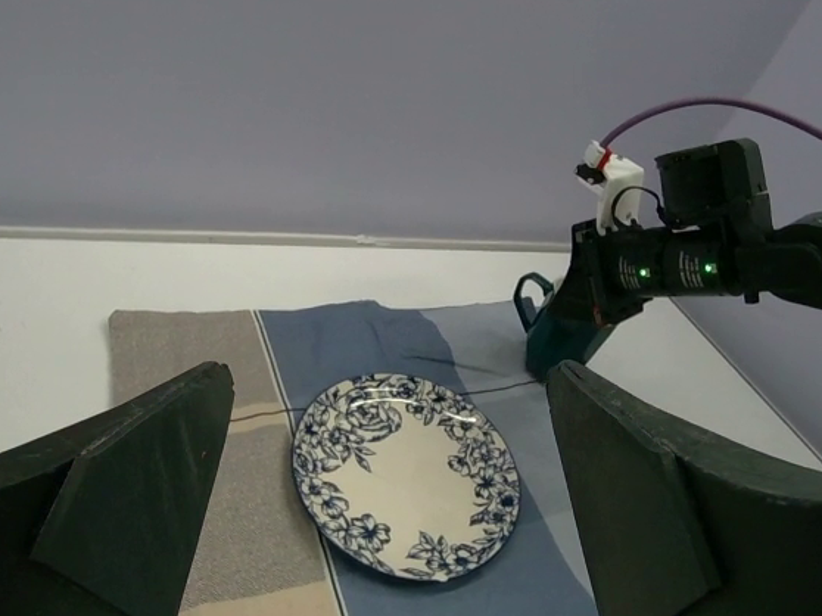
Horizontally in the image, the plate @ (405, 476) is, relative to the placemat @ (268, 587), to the right.
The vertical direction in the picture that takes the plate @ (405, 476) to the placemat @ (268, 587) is down.
